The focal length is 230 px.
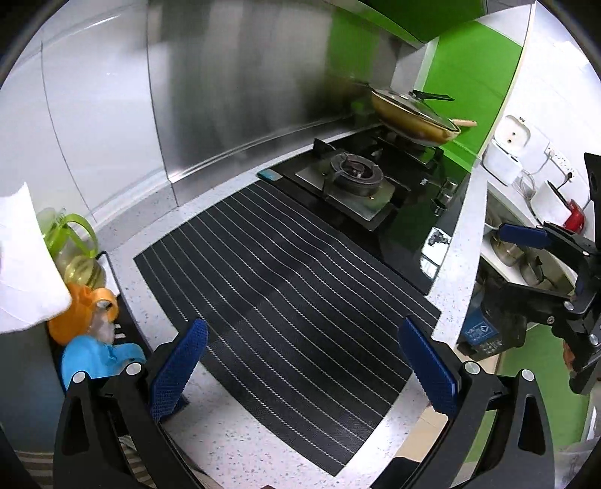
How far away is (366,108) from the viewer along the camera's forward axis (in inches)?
26.92

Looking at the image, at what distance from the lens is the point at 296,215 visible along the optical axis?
0.413 metres

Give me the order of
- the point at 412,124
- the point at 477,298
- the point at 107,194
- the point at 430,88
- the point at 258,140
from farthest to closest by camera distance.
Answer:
the point at 477,298 → the point at 430,88 → the point at 412,124 → the point at 258,140 → the point at 107,194

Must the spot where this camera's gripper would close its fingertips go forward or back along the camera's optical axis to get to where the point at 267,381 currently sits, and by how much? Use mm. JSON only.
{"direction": "forward", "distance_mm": 113}

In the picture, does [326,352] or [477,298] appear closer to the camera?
[326,352]

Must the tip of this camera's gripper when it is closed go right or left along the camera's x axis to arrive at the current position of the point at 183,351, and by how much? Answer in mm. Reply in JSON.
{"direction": "left", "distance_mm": 49}

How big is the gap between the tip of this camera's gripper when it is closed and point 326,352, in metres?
0.172

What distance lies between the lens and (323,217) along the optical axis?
16.31 inches

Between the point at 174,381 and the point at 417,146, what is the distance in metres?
0.843

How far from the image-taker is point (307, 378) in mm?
252

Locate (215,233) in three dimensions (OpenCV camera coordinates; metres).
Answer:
(-0.144, -0.035, 0.365)

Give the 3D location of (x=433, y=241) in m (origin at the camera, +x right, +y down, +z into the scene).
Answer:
(0.264, -0.027, 0.416)

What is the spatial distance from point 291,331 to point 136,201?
12.95 inches

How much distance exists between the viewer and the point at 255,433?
0.664 feet

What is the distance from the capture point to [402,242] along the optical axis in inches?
15.81

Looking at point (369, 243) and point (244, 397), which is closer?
point (244, 397)

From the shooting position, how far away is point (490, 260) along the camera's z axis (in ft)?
3.107

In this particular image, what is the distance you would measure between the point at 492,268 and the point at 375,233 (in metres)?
1.158

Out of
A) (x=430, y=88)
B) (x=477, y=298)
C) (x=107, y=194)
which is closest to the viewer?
(x=107, y=194)

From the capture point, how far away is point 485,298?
861mm

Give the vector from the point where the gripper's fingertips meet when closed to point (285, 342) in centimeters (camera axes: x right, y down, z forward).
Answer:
(-2.2, 7.6, 14.6)

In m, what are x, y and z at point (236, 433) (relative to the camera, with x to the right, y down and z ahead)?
(-0.075, 0.204, 0.198)

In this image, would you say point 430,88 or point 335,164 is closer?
point 335,164

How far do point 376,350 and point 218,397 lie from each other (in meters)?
0.211

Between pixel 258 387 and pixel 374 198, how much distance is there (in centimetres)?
40.4

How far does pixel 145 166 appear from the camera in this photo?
29.5cm

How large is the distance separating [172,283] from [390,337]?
32.4 cm
